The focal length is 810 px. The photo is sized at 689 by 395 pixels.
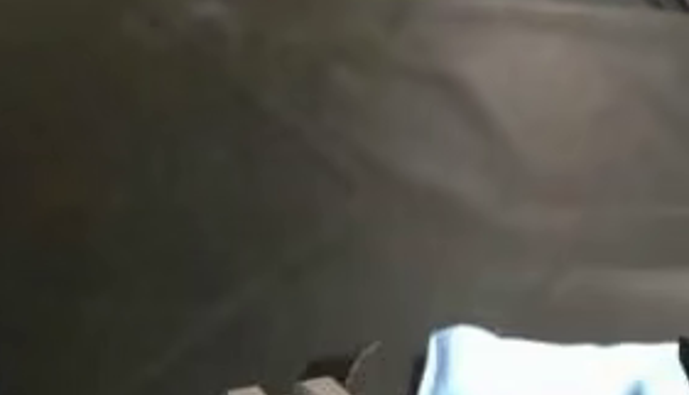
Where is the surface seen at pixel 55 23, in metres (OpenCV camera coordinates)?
(-0.121, -0.075, 0.371)

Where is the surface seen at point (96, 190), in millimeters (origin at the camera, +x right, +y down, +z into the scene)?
(-83, -3, 298)

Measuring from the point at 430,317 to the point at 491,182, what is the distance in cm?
7.0

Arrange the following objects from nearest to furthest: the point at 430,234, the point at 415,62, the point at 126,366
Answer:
the point at 126,366
the point at 430,234
the point at 415,62

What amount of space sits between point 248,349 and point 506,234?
98 mm

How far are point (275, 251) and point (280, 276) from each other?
0.036ft

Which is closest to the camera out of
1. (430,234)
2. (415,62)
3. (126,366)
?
(126,366)

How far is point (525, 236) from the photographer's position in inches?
11.21

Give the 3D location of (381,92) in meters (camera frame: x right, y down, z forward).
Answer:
(0.017, -0.045, 0.345)

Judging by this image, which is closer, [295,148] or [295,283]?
[295,283]

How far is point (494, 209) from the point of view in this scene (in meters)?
0.294

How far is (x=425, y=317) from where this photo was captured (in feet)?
0.847

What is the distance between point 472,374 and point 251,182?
0.369 feet

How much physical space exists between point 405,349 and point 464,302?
1.07 inches

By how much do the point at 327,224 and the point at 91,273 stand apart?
7.5cm

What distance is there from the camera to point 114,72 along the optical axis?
34.8 cm

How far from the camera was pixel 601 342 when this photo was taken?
25.1cm

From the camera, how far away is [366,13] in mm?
391

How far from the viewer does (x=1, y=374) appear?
0.244 meters

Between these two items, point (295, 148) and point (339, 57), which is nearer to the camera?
point (295, 148)

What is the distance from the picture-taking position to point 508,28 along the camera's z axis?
1.265ft

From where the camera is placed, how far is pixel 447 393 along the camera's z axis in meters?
0.231

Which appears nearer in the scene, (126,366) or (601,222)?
(126,366)
